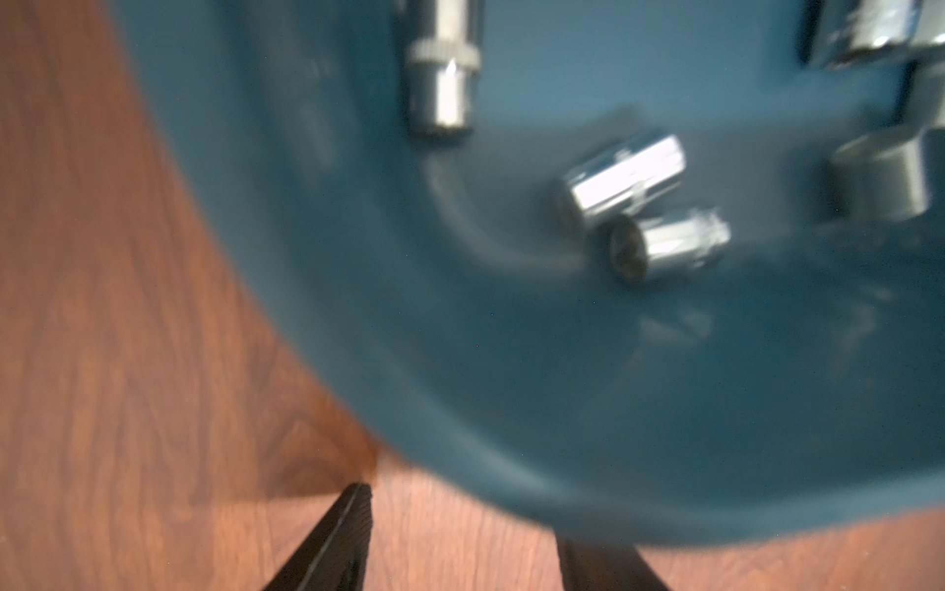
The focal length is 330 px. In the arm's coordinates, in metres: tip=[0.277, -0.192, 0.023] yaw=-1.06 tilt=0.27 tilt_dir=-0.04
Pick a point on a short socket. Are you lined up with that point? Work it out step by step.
Short socket: pixel (661, 247)
Going straight down, the gripper lands at: (463, 461)
Gap right in the picture ≈ 0.045 m
Gap up in the picture ≈ 0.064 m
Picture right, in the arm's axes = (cos(yaw), sin(yaw)) = (cos(-1.06), sin(-1.06)) = (0.489, -0.872)
Picture up, in the arm's axes = (-sin(yaw), cos(yaw)) = (0.872, 0.489)
Move = gap right · picture right + gap up · picture up = 0.045 · (0.489, -0.872) + 0.064 · (0.872, 0.489) = (0.078, -0.008) m
New position = tip + move = (0.277, -0.192) + (0.078, -0.008) = (0.355, -0.200) m
Length of the move = √(0.078² + (-0.008)²) = 0.078 m
Lined up (within 0.02 m)? 0.078 ≥ 0.02, so no
